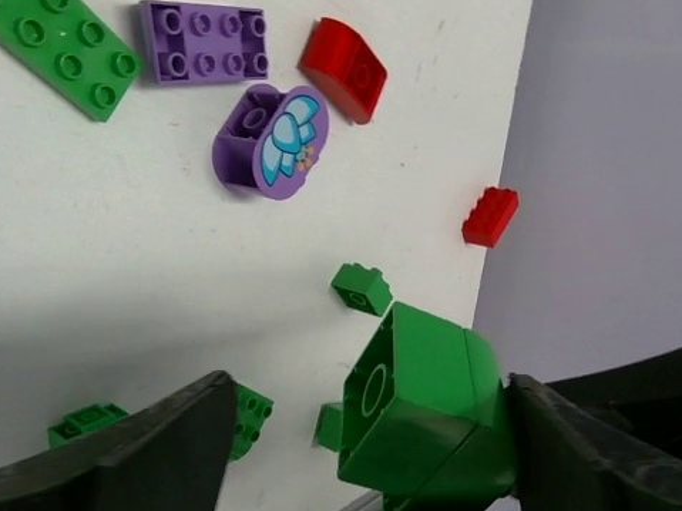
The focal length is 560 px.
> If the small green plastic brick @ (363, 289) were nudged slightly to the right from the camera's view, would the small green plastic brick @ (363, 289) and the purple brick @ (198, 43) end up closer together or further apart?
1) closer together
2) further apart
2
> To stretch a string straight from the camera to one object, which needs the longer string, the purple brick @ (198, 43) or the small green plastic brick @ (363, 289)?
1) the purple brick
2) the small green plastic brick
2
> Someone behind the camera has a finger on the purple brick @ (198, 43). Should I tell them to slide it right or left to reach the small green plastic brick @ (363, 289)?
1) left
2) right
2
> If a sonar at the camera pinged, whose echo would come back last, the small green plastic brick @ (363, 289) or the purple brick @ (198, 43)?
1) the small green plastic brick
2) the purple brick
1
